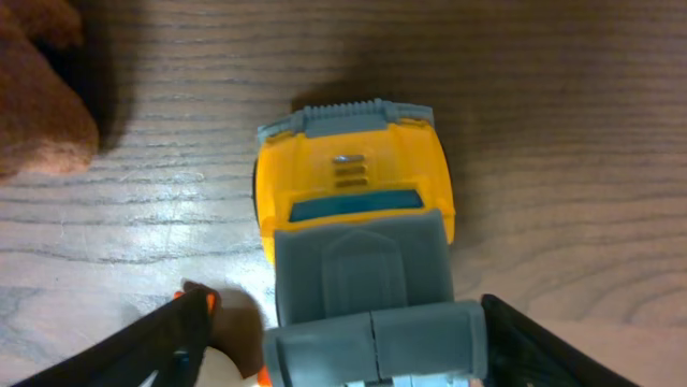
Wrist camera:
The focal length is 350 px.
**Question:** How far does the hand need to go straight ahead to be even with the brown plush @ (48,130), in cm?
**Answer:** around 2.8 cm

**Question:** Left or right: which way must the jaws travel to line up with the brown plush @ (48,130)?
**Answer:** left

